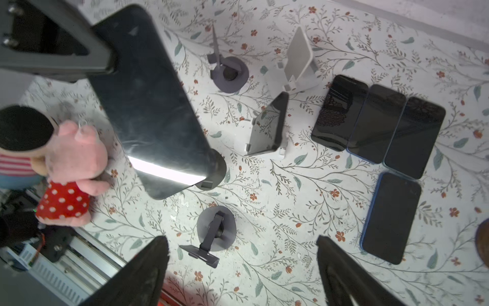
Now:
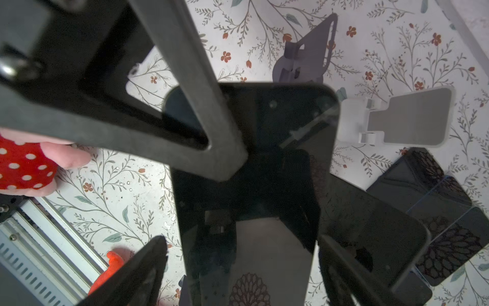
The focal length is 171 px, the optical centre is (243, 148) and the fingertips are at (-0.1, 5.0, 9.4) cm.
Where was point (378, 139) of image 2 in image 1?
[294, 82]
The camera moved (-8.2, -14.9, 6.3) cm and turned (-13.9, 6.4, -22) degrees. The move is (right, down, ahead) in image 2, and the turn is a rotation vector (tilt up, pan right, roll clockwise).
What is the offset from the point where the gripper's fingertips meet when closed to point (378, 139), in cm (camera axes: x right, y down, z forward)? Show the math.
Match in image 1: (294, 82)
Lens distortion: small, but non-square pixels can throw off triangulation
Depth ≈ 25.5 cm
Right of the camera = (x - centre x) · depth / focal length = (378 - 243) · 25.5 / 171 = 20.1 cm
Down from the camera = (y - centre y) · depth / focal length = (139 - 148) · 25.5 / 171 = -1.3 cm
From the fingertips = (right, down, depth) - fingertips = (20.1, -1.3, 25.5) - (-0.1, 5.0, 9.4) = (20.2, -6.3, 16.1) cm
Between the fingers? no
